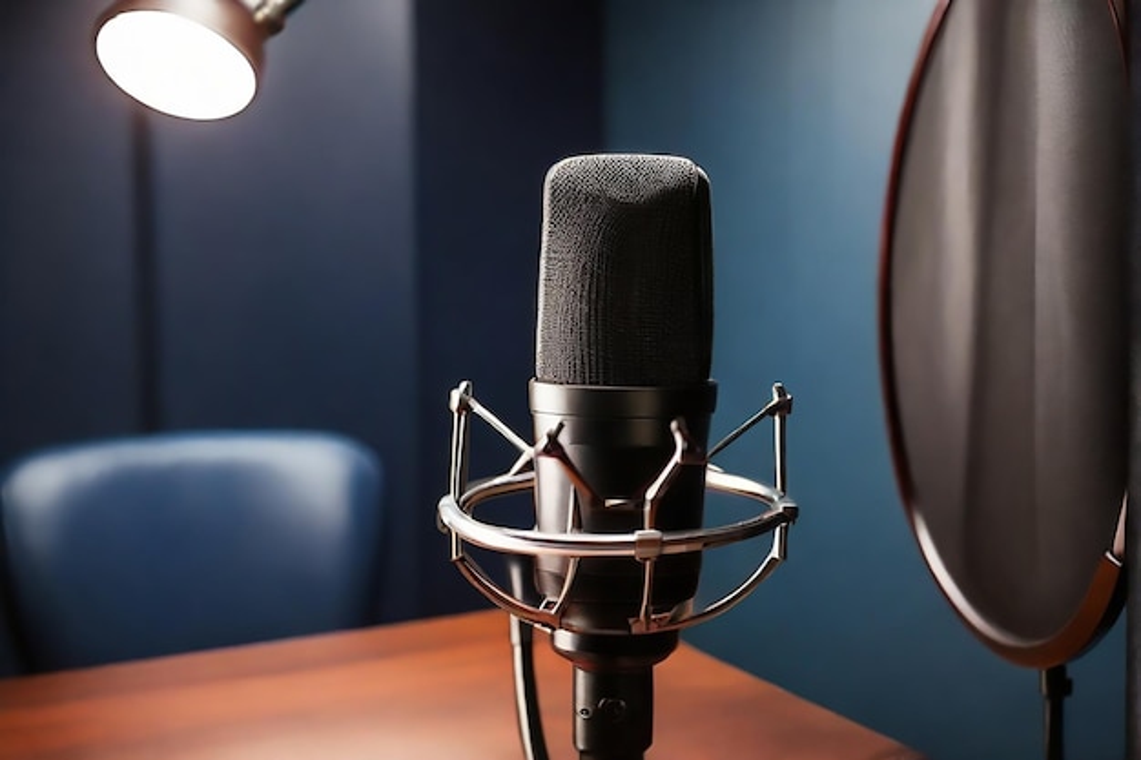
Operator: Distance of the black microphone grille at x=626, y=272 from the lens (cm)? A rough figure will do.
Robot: The camera is 53 cm from the black microphone grille at x=626, y=272.
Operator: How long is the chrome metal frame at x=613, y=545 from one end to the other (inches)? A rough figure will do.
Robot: Somewhere around 4 in.
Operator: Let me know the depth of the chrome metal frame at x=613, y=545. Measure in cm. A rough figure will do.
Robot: Approximately 49 cm.
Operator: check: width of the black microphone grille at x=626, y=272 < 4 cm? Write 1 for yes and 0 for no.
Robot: 0
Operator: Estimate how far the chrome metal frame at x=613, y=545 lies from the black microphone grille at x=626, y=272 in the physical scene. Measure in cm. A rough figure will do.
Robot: Close to 9 cm.
